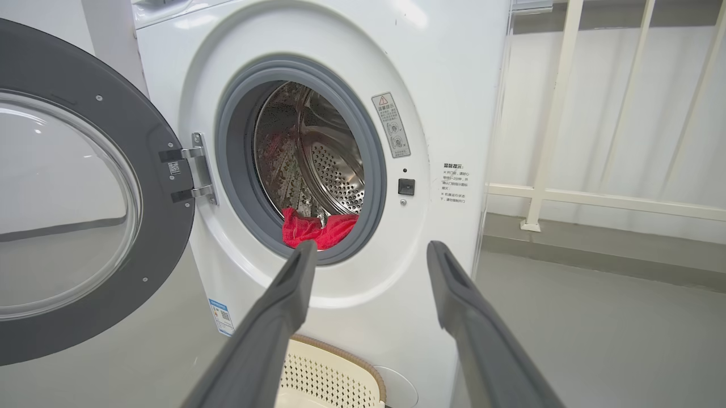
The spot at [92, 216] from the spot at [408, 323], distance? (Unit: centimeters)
49.9 centimeters

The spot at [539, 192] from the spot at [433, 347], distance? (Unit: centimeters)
92.8 centimeters

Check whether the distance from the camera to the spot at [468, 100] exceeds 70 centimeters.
Nope

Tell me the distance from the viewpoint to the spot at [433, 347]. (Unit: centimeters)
42.6 centimeters

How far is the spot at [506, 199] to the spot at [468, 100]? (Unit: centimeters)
104.6 centimeters

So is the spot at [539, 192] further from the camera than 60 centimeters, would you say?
Yep

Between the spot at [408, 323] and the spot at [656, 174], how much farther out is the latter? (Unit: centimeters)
51.6 centimeters

